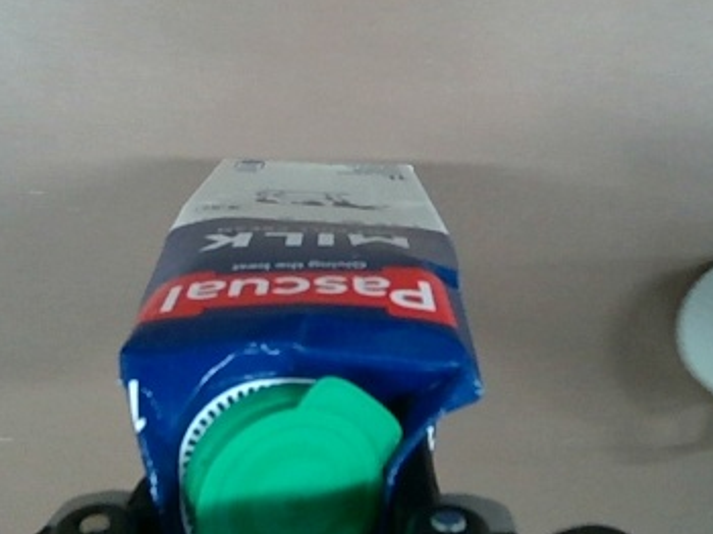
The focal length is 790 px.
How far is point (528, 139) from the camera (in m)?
0.40
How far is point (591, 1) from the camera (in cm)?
39.0
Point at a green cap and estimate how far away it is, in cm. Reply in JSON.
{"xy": [286, 469], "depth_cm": 11.7}
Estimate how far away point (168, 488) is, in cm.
12.4
